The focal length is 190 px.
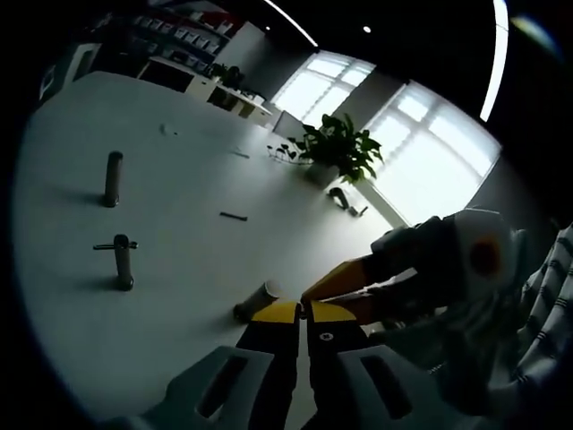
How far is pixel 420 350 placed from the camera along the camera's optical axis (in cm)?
20.5

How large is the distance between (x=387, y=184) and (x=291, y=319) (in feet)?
8.311

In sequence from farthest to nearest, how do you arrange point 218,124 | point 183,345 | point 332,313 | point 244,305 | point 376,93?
point 376,93 → point 218,124 → point 244,305 → point 183,345 → point 332,313

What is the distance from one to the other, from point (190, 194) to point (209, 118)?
0.528 m

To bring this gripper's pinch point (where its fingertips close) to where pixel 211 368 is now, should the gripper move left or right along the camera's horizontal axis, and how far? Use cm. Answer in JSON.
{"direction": "left", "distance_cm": 3.4}

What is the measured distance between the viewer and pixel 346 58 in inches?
104.76

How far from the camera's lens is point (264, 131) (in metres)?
1.081

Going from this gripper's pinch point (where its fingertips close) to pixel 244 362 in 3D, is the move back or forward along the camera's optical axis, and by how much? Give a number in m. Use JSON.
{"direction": "back", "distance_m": 0.064}

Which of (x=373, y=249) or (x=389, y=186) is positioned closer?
(x=373, y=249)

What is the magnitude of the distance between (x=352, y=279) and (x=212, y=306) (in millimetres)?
148

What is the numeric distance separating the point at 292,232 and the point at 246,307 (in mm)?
238

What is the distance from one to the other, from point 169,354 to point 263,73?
5450 mm

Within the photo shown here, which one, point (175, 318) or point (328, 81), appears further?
point (328, 81)

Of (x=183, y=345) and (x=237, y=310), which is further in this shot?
(x=237, y=310)

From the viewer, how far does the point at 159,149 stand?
285 millimetres

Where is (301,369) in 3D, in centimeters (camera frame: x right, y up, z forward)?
(0.2, -17.8, 17.0)

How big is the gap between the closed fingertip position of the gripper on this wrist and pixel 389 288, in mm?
66

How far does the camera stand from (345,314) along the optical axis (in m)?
0.092

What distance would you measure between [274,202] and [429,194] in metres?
2.286

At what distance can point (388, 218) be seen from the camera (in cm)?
222.0

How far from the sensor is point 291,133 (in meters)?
1.658

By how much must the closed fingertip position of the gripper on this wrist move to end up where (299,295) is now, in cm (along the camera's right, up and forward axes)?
(-0.3, -5.9, 15.8)

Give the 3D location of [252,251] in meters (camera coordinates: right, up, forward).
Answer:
(-0.072, -0.050, 0.279)

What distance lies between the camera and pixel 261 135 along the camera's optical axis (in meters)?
0.929

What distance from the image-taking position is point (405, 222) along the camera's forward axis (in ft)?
6.872

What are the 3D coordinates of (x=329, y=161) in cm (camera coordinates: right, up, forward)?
(13.0, 24.2, 77.3)

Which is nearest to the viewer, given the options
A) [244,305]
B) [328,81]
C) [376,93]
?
[244,305]
